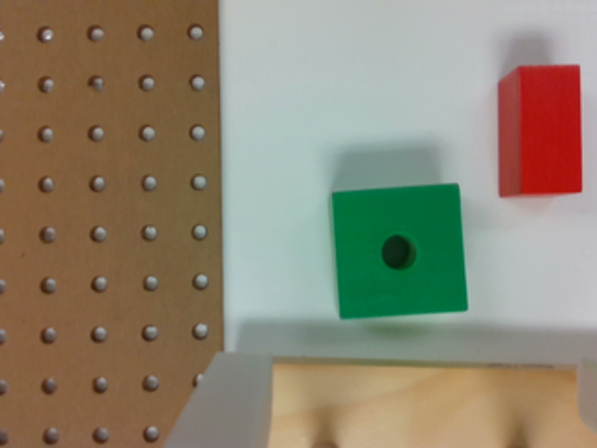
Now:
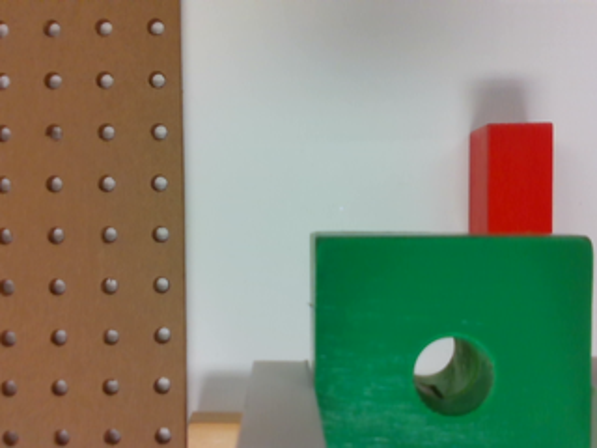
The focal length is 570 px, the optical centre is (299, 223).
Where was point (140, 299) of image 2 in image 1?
[179, 246]
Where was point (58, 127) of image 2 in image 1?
[100, 79]
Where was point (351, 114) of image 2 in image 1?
[383, 64]
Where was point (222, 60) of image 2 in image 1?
[258, 14]
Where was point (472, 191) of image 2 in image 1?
[502, 136]
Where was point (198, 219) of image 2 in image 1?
[235, 167]
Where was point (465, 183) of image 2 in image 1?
[494, 130]
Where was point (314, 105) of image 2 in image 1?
[346, 56]
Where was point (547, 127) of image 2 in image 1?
[574, 69]
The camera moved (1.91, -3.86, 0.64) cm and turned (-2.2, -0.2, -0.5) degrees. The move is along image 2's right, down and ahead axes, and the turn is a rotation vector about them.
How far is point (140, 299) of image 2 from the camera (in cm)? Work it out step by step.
Match in image 1: (179, 246)
Lens distortion: small
Corrected for the turn = (179, 246) rotated by (2.2, 0.2, 0.5) degrees = (181, 223)
Parallax in y = 223 − 299 = -76 px
Pixels from centre = 223 − 223 = 0 px
Depth = (focal length × move down − pixels from centre × move ahead) / parallax = (570 × (-3.86) − 0 × 0.64) / (-76) = (-2200.2 − 0) / (-76) = -2200.2 / (-76) = 28.9 cm
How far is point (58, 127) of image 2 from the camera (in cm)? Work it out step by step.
Match in image 1: (100, 79)
Lens distortion: small
Corrected for the turn = (100, 79) rotated by (2.2, 0.2, 0.5) degrees = (102, 54)
Parallax in y = 54 − 127 = -73 px
Pixels from centre = 54 − 223 = -169 px
Depth = (focal length × move down − pixels from centre × move ahead) / parallax = (570 × (-3.86) − (-169) × 0.64) / (-73) = (-2200.2 − (-108.16)) / (-73) = -2092.04 / (-73) = 28.7 cm
